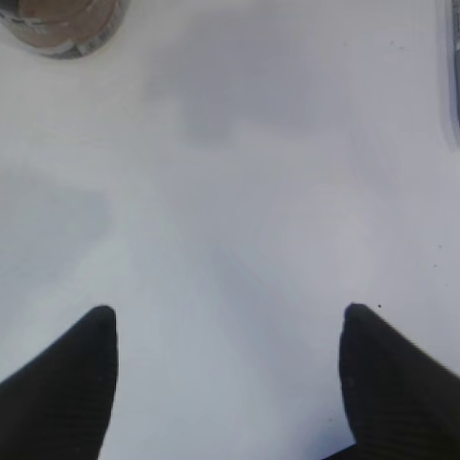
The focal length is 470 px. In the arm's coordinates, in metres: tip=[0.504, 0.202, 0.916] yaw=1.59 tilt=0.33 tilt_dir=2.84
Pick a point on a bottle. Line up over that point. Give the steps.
Bottle: pixel (61, 29)
Spot straight below the gripper: (198, 256)
Offset right in the image ≈ -0.060 m
Offset up in the image ≈ 0.104 m
Image right, in the arm's axes = (cos(yaw), sin(yaw)) = (cos(1.59), sin(1.59)) = (-0.019, 1.000)
Image up, in the arm's axes = (-sin(yaw), cos(yaw)) = (-1.000, -0.019)
Move = offset right × image right + offset up × image up = -0.060 × (-0.019, 1.000) + 0.104 × (-1.000, -0.019) = (-0.103, -0.062) m
New position = tip + move = (0.504, 0.202) + (-0.103, -0.062) = (0.401, 0.140) m
Length of the move = √((-0.103)² + (-0.062)²) = 0.120 m
Lined up already (within 0.02 m)? 0.120 ≥ 0.02, so no
